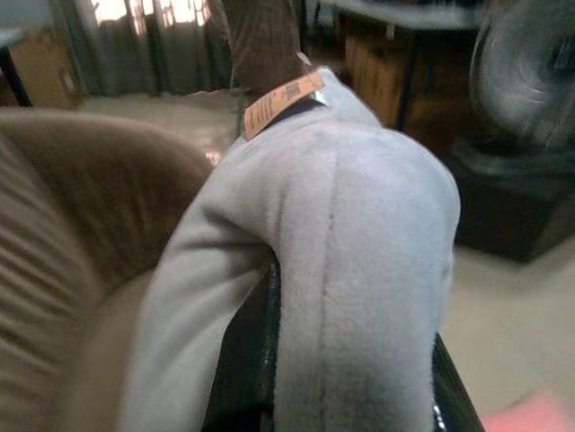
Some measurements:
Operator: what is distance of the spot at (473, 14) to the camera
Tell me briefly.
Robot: Looks like 114.3 cm.
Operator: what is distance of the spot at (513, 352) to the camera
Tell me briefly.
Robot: Looks like 93.2 cm.
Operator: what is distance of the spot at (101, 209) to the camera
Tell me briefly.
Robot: Looks like 61.1 cm.
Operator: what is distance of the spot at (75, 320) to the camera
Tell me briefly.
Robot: Looks like 58.0 cm.
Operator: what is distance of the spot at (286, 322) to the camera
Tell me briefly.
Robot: Looks like 6.3 cm.
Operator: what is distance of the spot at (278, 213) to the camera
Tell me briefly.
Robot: Looks like 7.5 cm.
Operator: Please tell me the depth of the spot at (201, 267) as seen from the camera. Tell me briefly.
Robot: 11.7 cm, roughly.
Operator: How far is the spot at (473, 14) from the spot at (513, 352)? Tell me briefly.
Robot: 99.6 cm or so.
